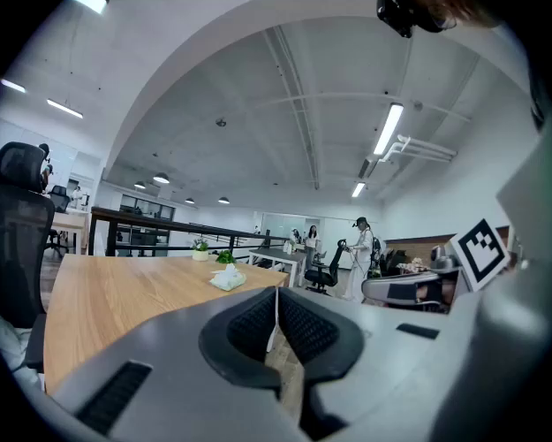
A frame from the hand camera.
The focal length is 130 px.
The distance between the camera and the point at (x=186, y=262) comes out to eighty-two centimetres.
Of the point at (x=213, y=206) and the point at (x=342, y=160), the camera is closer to the point at (x=342, y=160).
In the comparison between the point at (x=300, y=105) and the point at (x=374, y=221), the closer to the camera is the point at (x=300, y=105).
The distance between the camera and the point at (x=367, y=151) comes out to two hundred eighty-three centimetres.
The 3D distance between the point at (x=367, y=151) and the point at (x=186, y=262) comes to four hundred seventeen centimetres.
